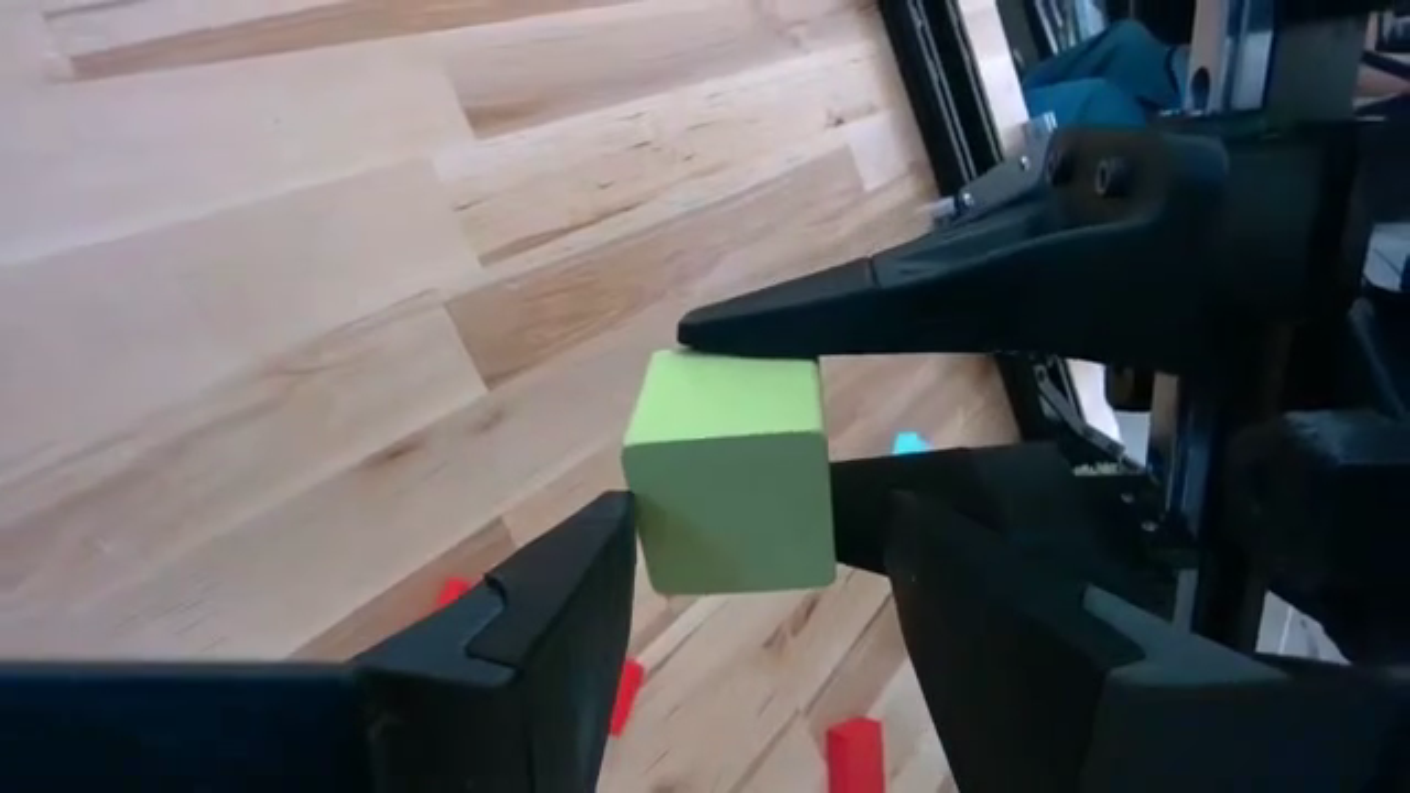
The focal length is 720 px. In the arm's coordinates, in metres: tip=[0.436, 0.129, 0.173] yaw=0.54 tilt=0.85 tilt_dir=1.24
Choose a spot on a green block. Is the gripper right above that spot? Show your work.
Green block: pixel (730, 474)
Where the gripper would land: (758, 527)
Error right in the image ≈ -0.006 m
Error up in the image ≈ 0.008 m
Image right, in the arm's axes = (cos(yaw), sin(yaw)) = (cos(0.54), sin(0.54)) = (0.858, 0.514)
Image up, in the arm's axes = (-sin(yaw), cos(yaw)) = (-0.514, 0.858)
Move = error right * image right + error up * image up = -0.006 * (0.858, 0.514) + 0.008 * (-0.514, 0.858) = (-0.009, 0.004) m
New position = tip + move = (0.436, 0.129) + (-0.009, 0.004) = (0.427, 0.133) m
Length of the move = sqrt((-0.009)^2 + 0.004^2) = 0.010 m
Lined up (within 0.02 m)? 0.010 < 0.02, so yes
